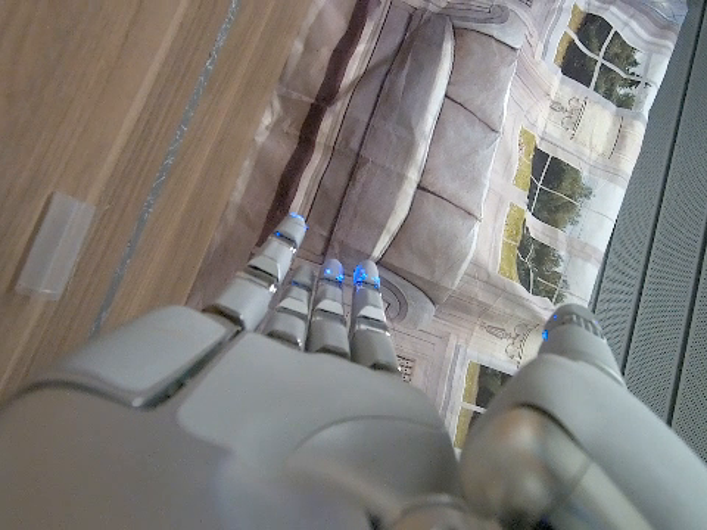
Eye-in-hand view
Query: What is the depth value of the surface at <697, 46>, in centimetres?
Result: 153.6 cm.
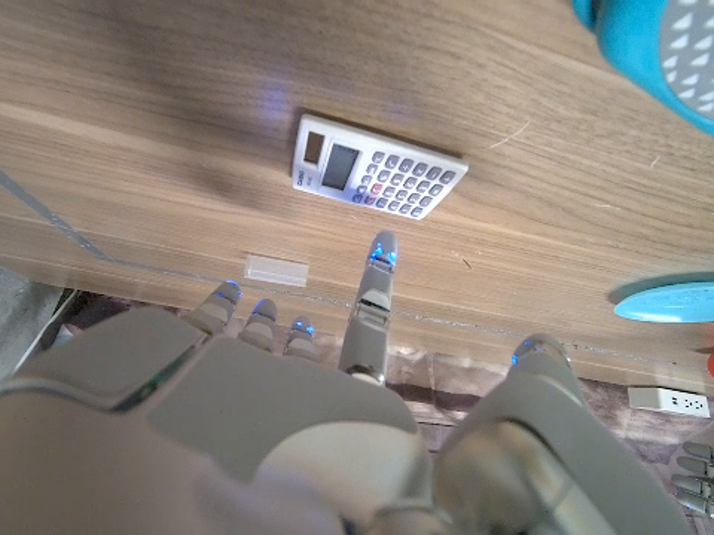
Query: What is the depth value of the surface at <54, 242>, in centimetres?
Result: 36.1 cm.
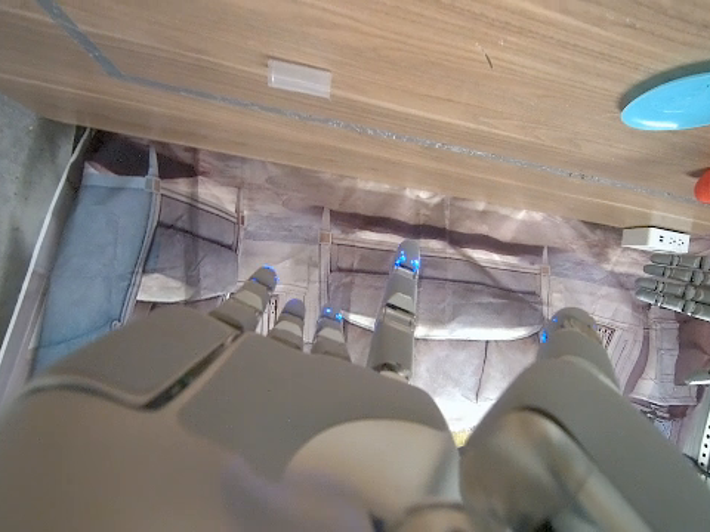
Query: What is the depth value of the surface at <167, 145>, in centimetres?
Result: 65.5 cm.
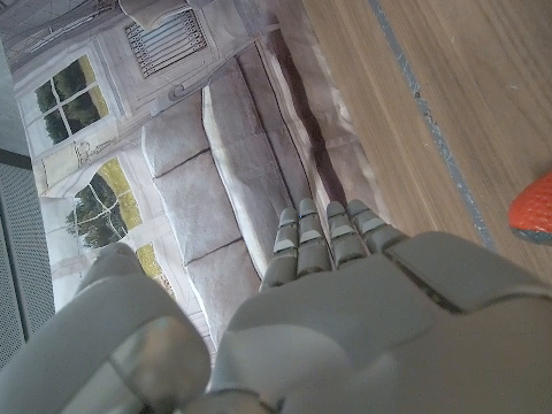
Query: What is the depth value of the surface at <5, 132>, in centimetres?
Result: 130.0 cm.
